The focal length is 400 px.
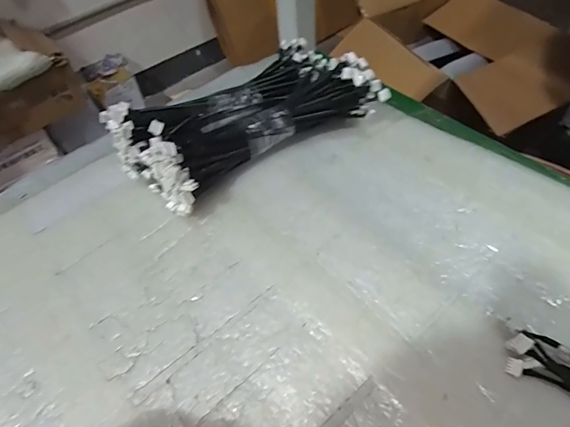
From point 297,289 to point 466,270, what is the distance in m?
0.150

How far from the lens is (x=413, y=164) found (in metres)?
0.432

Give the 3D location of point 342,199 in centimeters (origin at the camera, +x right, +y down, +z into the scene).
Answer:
(5.9, -1.4, 40.7)

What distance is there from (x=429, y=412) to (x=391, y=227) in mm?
163

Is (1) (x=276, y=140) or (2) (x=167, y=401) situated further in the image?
(1) (x=276, y=140)

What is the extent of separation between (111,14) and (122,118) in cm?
149.0

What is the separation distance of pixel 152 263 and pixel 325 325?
17.2cm

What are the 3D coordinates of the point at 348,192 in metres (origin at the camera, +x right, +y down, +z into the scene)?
(0.066, -0.022, 0.412)

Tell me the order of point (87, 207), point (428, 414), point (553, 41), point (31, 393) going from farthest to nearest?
point (553, 41) → point (87, 207) → point (31, 393) → point (428, 414)

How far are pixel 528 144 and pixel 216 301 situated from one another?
1.647 metres

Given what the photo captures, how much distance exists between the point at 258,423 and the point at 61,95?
142.3 cm

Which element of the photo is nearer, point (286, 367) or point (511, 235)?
point (286, 367)

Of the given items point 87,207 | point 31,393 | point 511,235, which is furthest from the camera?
point 87,207

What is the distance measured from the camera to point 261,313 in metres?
0.337

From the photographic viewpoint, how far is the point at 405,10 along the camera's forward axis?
170.3 cm

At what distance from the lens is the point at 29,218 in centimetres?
41.7

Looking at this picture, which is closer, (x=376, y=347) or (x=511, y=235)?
(x=376, y=347)

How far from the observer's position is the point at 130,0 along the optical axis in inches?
63.66

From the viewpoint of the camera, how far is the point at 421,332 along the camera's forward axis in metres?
0.318

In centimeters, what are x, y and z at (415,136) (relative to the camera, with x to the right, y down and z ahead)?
(15.4, -9.1, 46.5)

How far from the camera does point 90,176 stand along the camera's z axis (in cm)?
45.6

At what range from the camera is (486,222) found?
378 mm

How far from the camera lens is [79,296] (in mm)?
360
